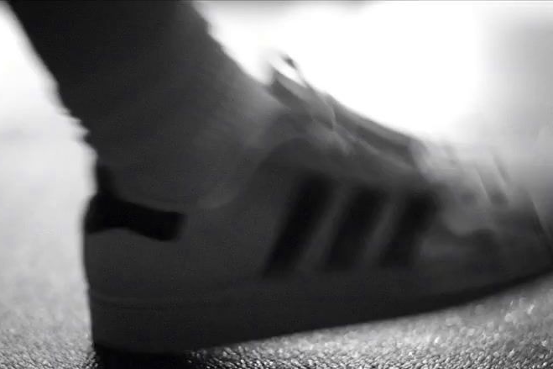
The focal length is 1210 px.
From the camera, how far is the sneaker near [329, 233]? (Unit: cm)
Around 65.9 cm.

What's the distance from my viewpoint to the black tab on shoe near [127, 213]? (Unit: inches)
Roughly 25.7 in from the viewpoint.

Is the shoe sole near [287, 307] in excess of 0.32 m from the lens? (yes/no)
yes

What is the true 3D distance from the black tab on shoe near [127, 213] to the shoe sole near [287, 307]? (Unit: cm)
10.0 cm

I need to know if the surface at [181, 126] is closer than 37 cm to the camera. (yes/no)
no

